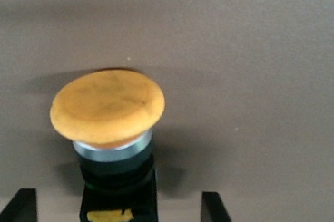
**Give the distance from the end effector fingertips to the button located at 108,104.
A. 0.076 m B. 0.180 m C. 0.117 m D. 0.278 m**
A.

